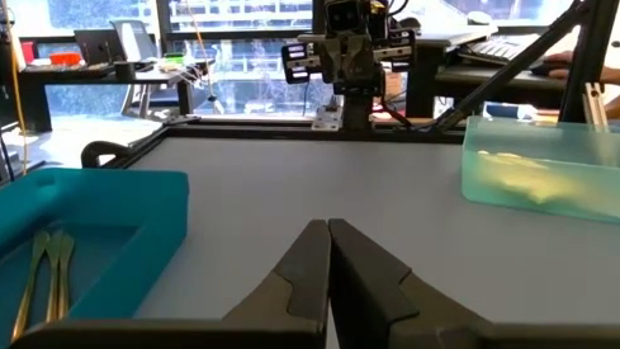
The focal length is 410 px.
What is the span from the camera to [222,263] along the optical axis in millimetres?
421

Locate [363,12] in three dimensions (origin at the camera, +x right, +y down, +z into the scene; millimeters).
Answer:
(72, -221, 557)

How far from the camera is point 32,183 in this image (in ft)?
1.47

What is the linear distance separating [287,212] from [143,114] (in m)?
2.92

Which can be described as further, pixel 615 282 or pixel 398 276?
pixel 615 282

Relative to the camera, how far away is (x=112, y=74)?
2089 mm

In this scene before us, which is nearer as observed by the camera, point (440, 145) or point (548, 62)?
point (440, 145)

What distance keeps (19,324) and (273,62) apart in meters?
3.44

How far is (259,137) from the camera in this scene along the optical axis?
2.580ft

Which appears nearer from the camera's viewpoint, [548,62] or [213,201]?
[213,201]

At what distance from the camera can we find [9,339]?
1.039 feet

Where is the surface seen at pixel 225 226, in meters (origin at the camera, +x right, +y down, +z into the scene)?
(-0.102, 0.062, 0.487)

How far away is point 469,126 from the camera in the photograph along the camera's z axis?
0.63 metres

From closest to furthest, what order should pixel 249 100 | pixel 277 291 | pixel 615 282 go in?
pixel 277 291 → pixel 615 282 → pixel 249 100

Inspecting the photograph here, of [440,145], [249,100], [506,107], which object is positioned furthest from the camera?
[249,100]

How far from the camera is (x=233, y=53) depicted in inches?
140.85

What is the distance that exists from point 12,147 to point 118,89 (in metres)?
1.00

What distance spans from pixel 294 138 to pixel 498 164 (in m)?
0.38

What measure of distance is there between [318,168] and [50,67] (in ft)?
7.28

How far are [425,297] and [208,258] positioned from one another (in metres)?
0.39

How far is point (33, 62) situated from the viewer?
2.41m

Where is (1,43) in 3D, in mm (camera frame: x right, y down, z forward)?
(-1629, -690, 2038)

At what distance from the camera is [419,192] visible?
1.881ft
